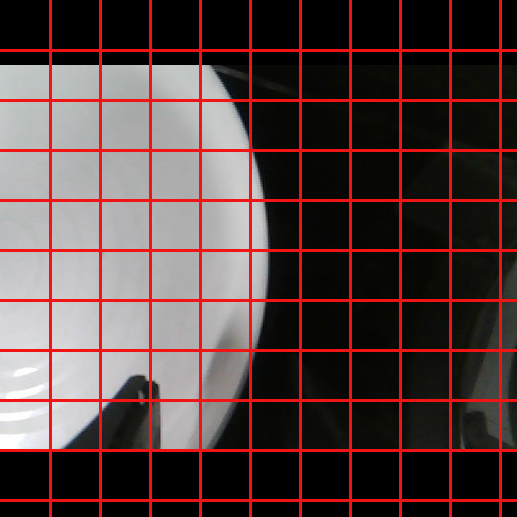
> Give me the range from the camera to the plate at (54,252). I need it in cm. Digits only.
15.4
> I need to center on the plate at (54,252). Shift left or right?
left
